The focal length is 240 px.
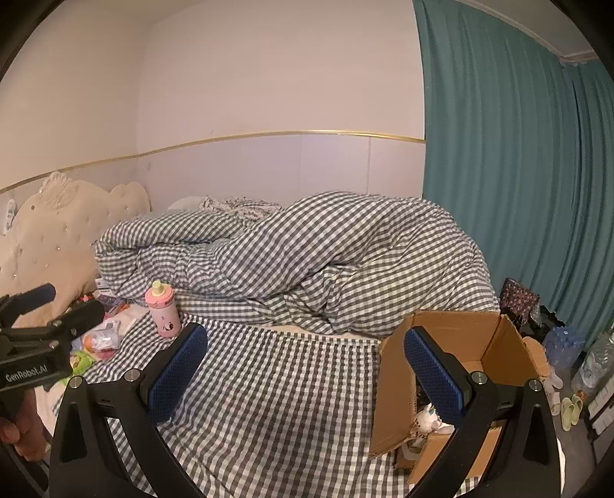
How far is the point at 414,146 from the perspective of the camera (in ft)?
3.761

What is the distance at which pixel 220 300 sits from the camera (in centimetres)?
63.4

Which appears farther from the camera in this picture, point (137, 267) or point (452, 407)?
point (137, 267)

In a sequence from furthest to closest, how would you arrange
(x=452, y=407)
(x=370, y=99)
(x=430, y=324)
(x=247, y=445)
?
(x=370, y=99) > (x=430, y=324) > (x=247, y=445) > (x=452, y=407)

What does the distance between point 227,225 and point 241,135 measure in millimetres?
843

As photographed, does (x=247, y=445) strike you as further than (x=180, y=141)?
No

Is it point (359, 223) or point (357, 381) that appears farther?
point (359, 223)

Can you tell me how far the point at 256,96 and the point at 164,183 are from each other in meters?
0.922

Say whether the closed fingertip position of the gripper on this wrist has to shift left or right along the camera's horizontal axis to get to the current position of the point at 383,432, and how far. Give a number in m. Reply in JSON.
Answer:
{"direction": "right", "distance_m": 0.111}

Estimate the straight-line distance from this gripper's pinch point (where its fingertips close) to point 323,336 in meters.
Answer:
0.495

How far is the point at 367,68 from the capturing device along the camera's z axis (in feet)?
3.293

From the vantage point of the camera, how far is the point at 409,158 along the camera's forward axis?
1.181 meters

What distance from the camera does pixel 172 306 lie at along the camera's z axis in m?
0.557

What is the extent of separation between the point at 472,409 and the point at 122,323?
861 millimetres

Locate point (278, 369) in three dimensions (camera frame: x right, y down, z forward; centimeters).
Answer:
(-6.5, 25.3, 48.6)

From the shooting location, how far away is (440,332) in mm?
425

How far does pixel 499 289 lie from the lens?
58.14 inches

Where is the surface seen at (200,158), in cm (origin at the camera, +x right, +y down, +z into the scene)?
(-71.4, -66.0, 137.6)

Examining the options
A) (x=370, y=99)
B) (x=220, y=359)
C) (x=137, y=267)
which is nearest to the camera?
(x=220, y=359)

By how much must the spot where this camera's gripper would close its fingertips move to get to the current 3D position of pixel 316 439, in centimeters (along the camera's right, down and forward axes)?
(1.4, 28.5, 19.6)

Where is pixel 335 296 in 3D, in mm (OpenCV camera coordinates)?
(65, 93, 547)

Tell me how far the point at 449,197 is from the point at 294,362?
134.1cm

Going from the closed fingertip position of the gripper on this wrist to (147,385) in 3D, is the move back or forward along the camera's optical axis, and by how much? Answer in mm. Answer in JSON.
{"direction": "back", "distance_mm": 66}

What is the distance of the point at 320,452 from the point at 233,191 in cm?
144.0

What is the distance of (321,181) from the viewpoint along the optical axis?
132.0 centimetres

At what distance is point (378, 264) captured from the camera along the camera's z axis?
0.553m

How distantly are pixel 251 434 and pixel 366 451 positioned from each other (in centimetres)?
20.5
